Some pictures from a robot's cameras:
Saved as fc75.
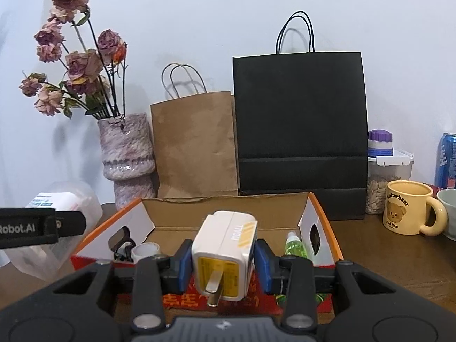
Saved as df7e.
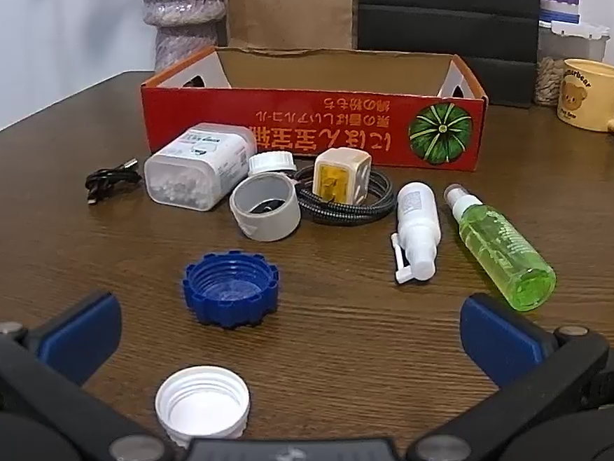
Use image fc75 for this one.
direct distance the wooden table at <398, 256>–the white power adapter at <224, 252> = 0.352 meters
